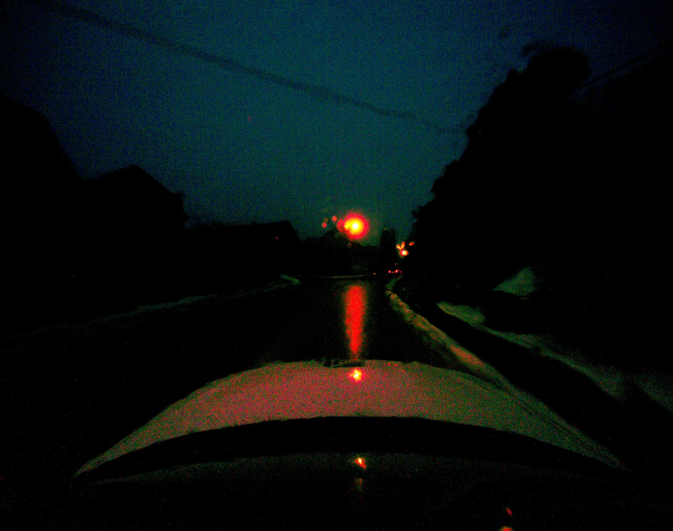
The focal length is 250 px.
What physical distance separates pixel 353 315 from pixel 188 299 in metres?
7.40

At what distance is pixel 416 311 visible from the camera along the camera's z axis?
8.11 meters

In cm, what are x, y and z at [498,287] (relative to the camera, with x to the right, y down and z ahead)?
(398, 58, 638)

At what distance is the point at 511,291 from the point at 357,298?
7620 mm

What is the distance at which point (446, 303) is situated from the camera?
30.7ft

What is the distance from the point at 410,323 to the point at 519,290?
8.46 ft

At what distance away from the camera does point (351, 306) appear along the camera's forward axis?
974 cm

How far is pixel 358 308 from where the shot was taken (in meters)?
9.39

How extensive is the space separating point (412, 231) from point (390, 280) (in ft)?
48.9

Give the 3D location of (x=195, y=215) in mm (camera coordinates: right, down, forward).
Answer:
(-7378, -2426, 12722)

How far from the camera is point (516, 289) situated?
5.75 m

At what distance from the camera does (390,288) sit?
666 inches

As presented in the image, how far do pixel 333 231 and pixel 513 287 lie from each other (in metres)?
47.8

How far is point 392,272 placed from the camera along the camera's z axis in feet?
154

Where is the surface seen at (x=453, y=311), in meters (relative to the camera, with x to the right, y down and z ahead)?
(3.70, 1.53, 8.25)

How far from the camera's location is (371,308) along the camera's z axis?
373 inches

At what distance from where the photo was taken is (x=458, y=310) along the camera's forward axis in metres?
8.22

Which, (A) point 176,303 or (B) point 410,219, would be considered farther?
(B) point 410,219

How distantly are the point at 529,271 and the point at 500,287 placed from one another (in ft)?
5.76
